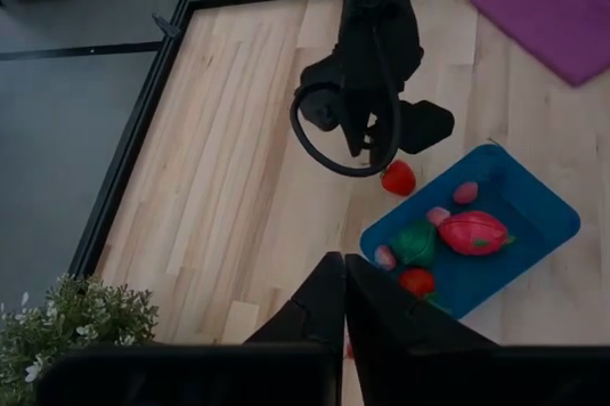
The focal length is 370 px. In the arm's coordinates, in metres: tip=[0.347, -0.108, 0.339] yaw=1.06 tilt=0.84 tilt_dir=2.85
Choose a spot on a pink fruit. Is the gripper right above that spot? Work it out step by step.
Pink fruit: pixel (468, 192)
Spot straight below the gripper: (394, 360)
Error right in the image ≈ 0.104 m
Error up in the image ≈ 0.179 m
Image right, in the arm's axes = (cos(yaw), sin(yaw)) = (cos(1.06), sin(1.06)) = (0.489, 0.872)
Image up, in the arm's axes = (-sin(yaw), cos(yaw)) = (-0.872, 0.489)
Move = error right × image right + error up × image up = 0.104 × (0.489, 0.872) + 0.179 × (-0.872, 0.489) = (-0.105, 0.178) m
New position = tip + move = (0.347, -0.108) + (-0.105, 0.178) = (0.242, 0.070) m
Length of the move = √((-0.105)² + 0.178²) = 0.207 m
Lined up (within 0.02 m)? 0.207 ≥ 0.02, so no
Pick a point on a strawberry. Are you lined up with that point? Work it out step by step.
Strawberry: pixel (396, 178)
Spot straight below the gripper: (394, 360)
Error right in the image ≈ 0.024 m
Error up in the image ≈ 0.209 m
Image right, in the arm's axes = (cos(yaw), sin(yaw)) = (cos(1.06), sin(1.06)) = (0.489, 0.872)
Image up, in the arm's axes = (-sin(yaw), cos(yaw)) = (-0.872, 0.489)
Move = error right × image right + error up × image up = 0.024 × (0.489, 0.872) + 0.209 × (-0.872, 0.489) = (-0.171, 0.123) m
New position = tip + move = (0.347, -0.108) + (-0.171, 0.123) = (0.176, 0.015) m
Length of the move = √((-0.171)² + 0.123²) = 0.211 m
Lined up (within 0.02 m)? 0.211 ≥ 0.02, so no
